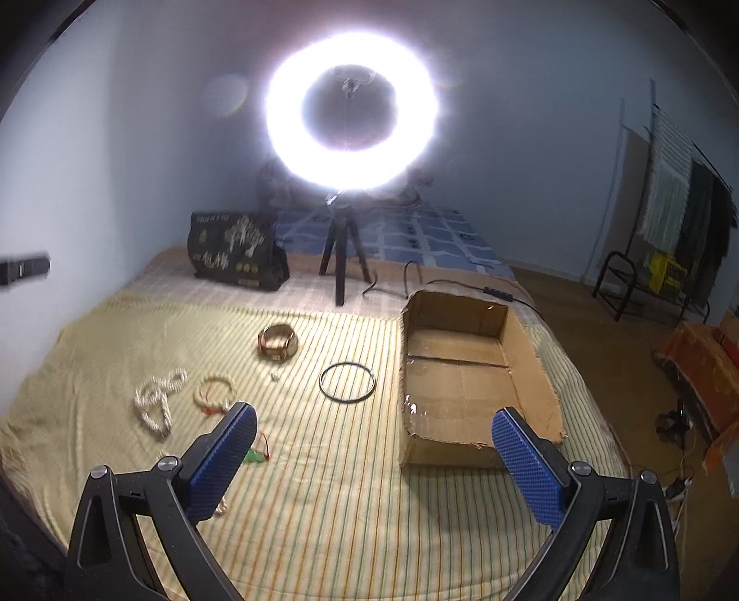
How far is it from pixel x=258, y=517 over to pixel x=136, y=251 (metres)? 0.702
What's the depth to pixel x=433, y=220 (metres)? 1.234
Which is the far one, pixel x=486, y=461 or pixel x=136, y=251? pixel x=136, y=251
